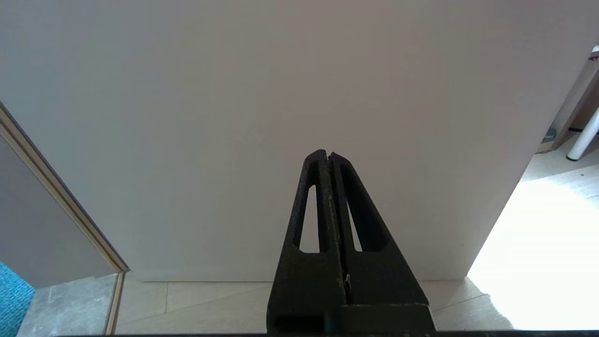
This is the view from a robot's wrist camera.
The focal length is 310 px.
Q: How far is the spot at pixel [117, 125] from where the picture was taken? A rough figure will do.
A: 53 centimetres
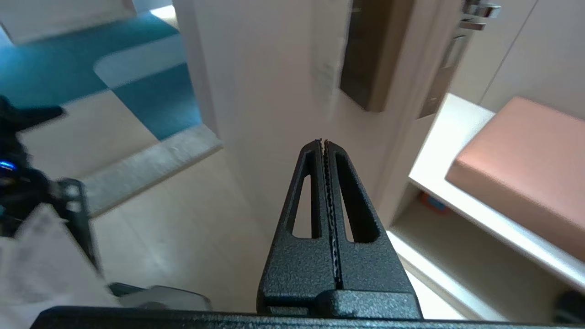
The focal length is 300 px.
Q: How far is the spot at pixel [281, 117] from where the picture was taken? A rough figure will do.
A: 62 centimetres
